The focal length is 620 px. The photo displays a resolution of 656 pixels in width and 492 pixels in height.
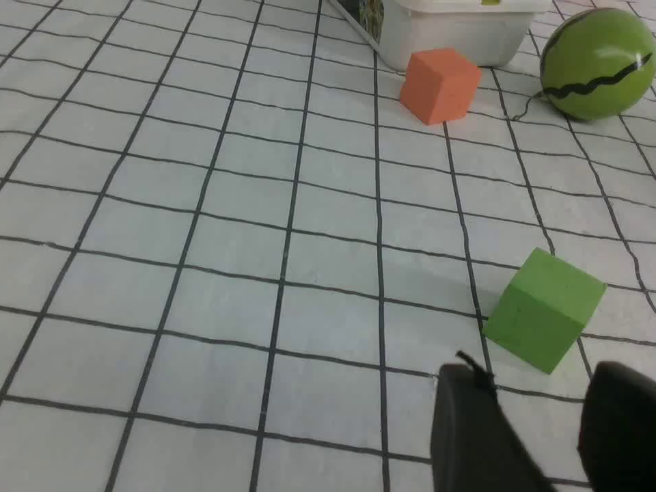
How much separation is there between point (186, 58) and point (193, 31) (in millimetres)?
42

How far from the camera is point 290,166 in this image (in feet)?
1.16

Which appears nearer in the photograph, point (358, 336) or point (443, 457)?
point (443, 457)

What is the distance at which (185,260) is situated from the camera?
28.4 centimetres

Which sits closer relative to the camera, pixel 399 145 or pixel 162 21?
pixel 399 145

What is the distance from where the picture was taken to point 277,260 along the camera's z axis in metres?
0.30

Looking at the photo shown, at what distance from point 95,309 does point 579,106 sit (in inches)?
13.92

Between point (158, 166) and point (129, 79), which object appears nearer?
point (158, 166)

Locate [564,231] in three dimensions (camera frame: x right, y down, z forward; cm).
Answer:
(13.4, -0.8, 36.0)

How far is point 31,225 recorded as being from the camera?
279 mm

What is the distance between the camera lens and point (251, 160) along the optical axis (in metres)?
0.35

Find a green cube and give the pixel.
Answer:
(544, 318)

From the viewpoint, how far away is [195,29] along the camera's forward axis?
45.4 centimetres

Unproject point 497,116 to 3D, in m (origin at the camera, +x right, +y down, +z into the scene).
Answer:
(0.120, -0.092, 0.446)

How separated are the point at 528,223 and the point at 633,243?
61 mm

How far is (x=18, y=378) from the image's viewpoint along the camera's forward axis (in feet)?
0.73

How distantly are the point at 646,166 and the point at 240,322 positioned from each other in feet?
1.04

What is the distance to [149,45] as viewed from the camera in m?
0.42
